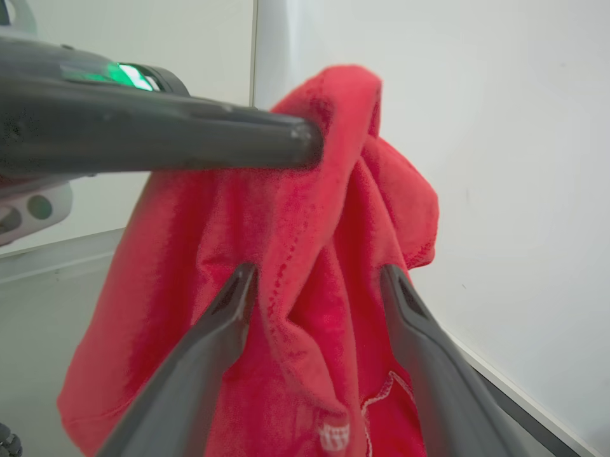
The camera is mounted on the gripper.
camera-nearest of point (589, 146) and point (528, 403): Point (589, 146)
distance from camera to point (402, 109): 68.2 centimetres
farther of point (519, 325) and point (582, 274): Point (519, 325)
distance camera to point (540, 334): 51.8 centimetres
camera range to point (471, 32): 53.2 centimetres
